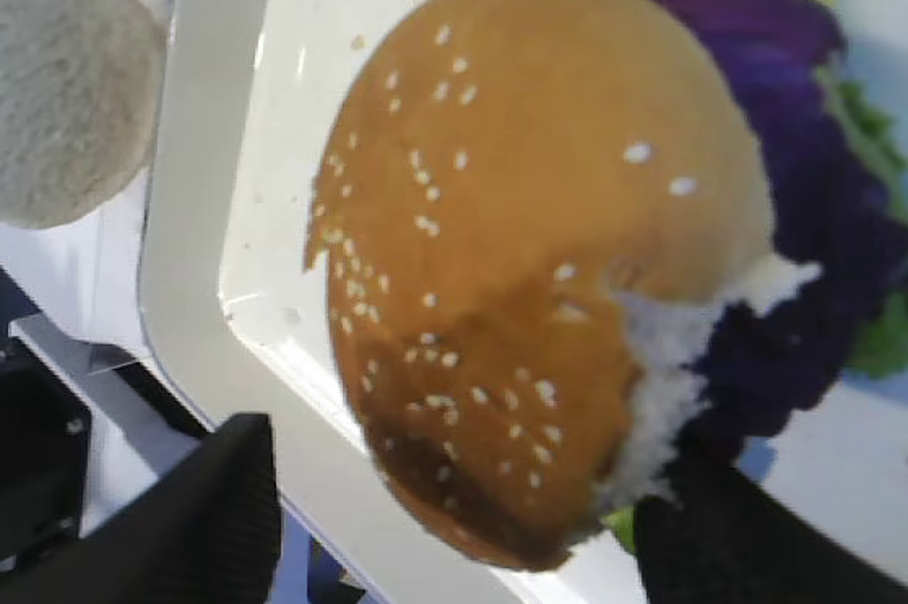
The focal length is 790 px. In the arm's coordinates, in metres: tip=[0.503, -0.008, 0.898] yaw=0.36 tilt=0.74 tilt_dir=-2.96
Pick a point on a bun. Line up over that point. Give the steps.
Bun: pixel (541, 155)
Where the gripper would land: (456, 475)
Gap right in the image ≈ 0.019 m
Gap up in the image ≈ 0.051 m
Image right, in the arm's axes = (cos(yaw), sin(yaw)) = (cos(0.36), sin(0.36)) = (0.936, 0.352)
Image up, in the arm's axes = (-sin(yaw), cos(yaw)) = (-0.352, 0.936)
Move = gap right × image right + gap up × image up = 0.019 × (0.936, 0.352) + 0.051 × (-0.352, 0.936) = (0.000, 0.054) m
New position = tip + move = (0.503, -0.008) + (0.000, 0.054) = (0.503, 0.046) m
Distance to move = √(0.000² + 0.054²) = 0.054 m
Lined up to begin with (within 0.02 m)? 0.054 ≥ 0.02, so no
